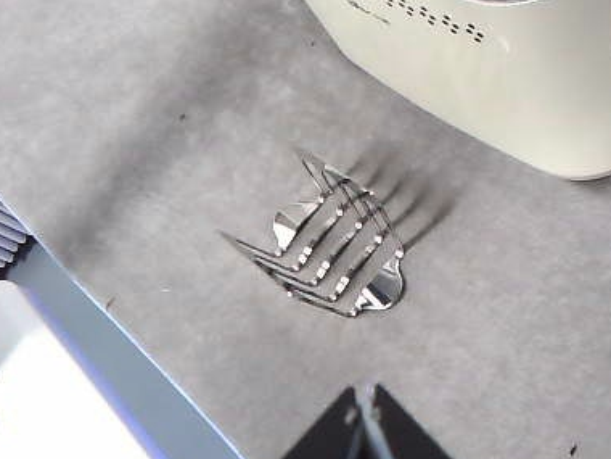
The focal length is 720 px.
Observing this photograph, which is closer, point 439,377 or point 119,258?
point 439,377

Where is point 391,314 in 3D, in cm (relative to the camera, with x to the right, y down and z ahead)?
(5.3, 5.3, 44.3)

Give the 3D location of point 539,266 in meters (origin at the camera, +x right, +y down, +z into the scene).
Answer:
(0.135, 0.021, 0.408)

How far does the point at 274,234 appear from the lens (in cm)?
51.1

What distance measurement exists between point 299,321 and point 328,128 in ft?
0.472

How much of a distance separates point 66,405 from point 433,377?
282 mm

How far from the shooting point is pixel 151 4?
0.678 m

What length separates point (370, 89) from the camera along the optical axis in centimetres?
51.9

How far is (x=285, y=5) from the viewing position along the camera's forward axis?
594mm

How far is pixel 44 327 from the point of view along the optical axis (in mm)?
586

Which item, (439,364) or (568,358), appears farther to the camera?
(439,364)

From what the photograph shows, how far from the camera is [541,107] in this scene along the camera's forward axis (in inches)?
13.29

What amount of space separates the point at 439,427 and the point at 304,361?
0.329ft

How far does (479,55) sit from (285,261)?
219 mm

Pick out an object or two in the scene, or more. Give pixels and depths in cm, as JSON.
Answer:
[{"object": "rack", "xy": [336, 243], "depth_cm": 48.2}]

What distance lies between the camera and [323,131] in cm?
52.5

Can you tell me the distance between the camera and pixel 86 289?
0.577 meters

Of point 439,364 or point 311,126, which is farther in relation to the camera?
point 311,126
